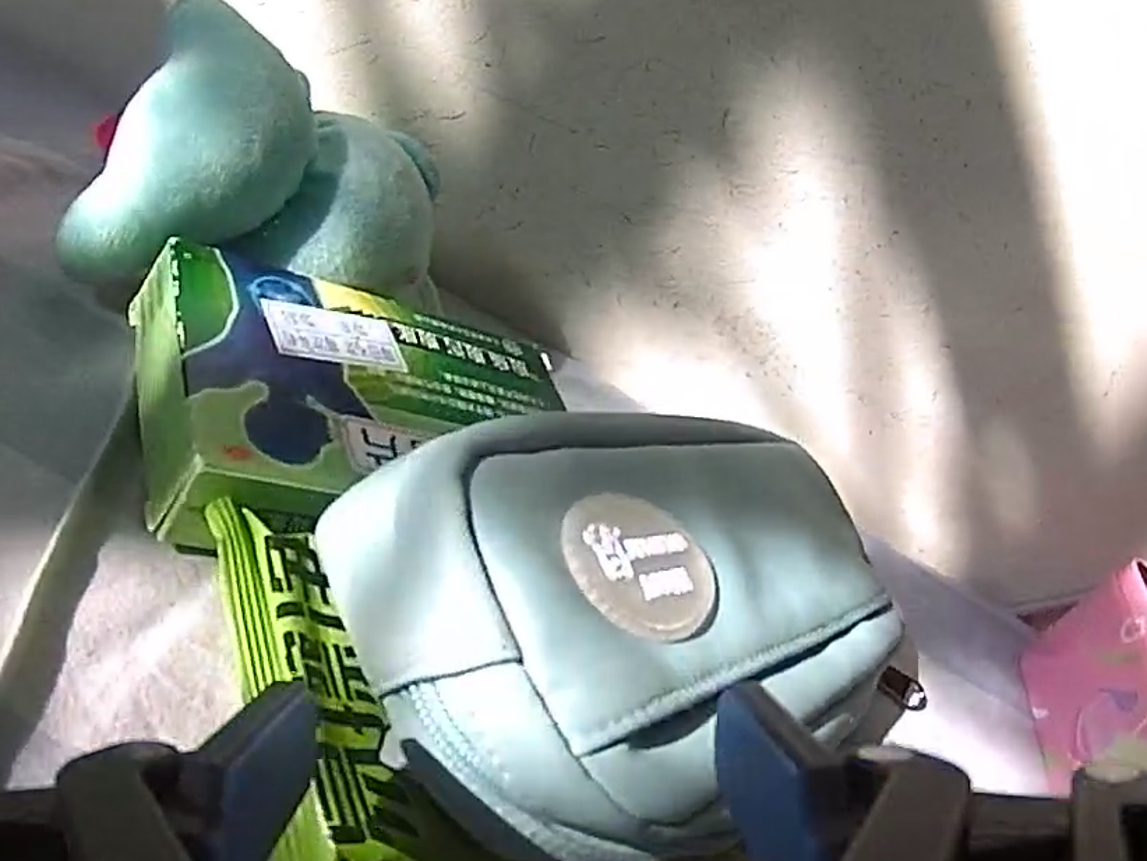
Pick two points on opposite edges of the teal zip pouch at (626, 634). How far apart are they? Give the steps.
Real span: about 9.8 cm
Edge pixels: (520, 415), (728, 845)
Span in pixels = sqrt((728 - 520)^2 + (845 - 415)^2) = 478 px
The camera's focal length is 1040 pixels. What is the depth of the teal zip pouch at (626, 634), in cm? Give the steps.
Depth = focal length * real span / span in pixels = 1040 * 9.8 / 478 = 21.3 cm
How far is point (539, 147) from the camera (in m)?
0.354
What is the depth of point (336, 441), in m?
0.239
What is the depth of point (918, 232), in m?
0.354
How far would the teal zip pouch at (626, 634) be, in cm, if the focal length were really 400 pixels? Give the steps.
Depth = focal length * real span / span in pixels = 400 * 9.8 / 478 = 8.2 cm
